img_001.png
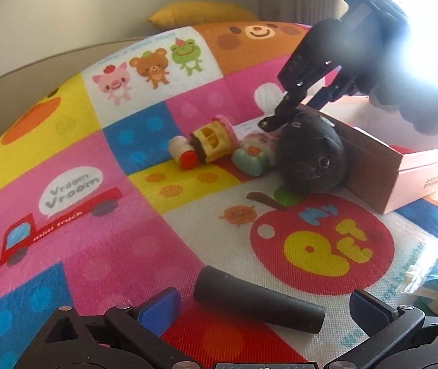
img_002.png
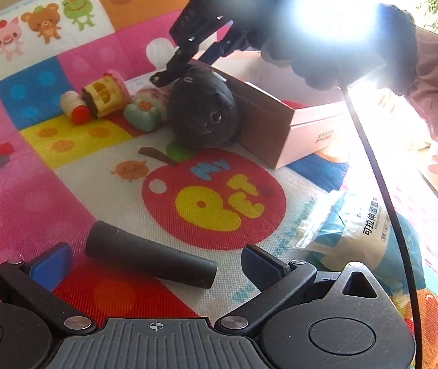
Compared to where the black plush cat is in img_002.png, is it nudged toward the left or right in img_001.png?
right
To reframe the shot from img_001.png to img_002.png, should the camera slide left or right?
right
